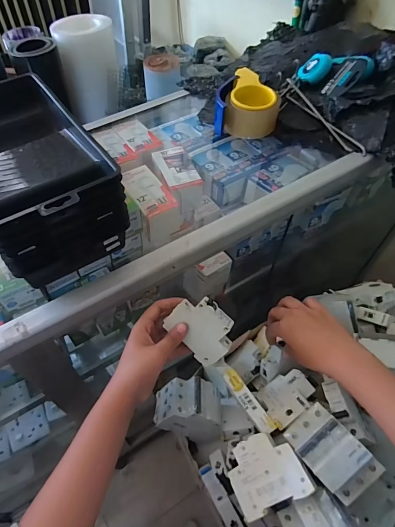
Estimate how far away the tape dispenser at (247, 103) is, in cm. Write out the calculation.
Edges: (246, 67), (246, 139)
Physical span ~ 13.8 cm
Apparent span = 139 - 67 = 72 px
Focal length ~ 330 px
Distance = focal length * physical span / apparent span = 330 * 13.8 / 72 = 63.2 cm
